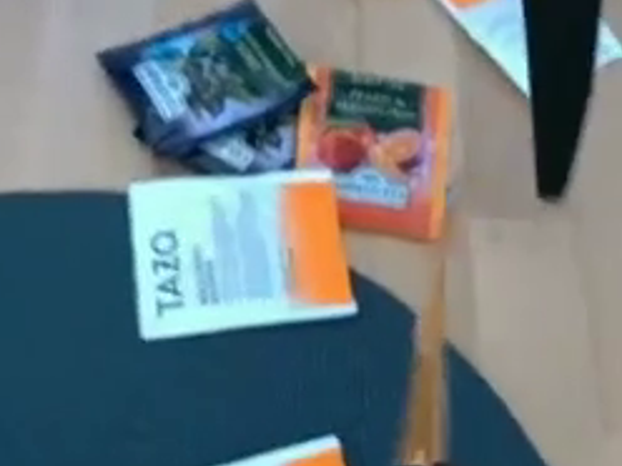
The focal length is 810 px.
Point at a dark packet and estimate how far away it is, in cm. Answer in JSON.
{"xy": [209, 76], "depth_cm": 34.8}
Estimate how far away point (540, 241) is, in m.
0.352
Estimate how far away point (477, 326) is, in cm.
33.1
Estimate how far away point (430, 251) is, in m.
0.341
